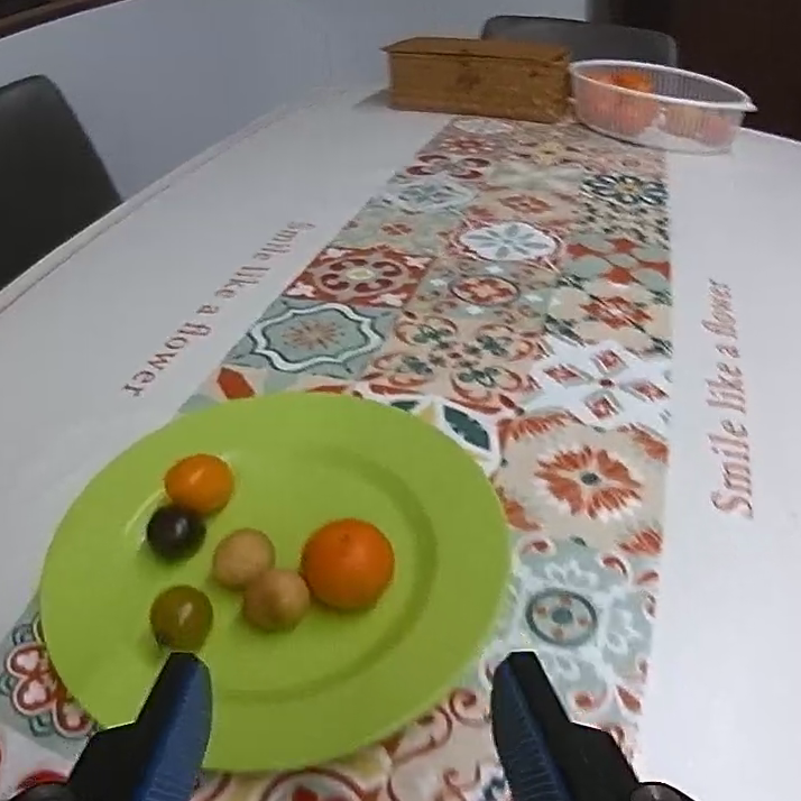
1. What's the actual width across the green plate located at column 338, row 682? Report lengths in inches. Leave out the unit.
8.4
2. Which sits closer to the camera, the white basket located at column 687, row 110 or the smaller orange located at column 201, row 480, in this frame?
smaller orange
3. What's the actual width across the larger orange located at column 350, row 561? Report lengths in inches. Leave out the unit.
1.5
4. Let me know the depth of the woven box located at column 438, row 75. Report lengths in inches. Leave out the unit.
33.5
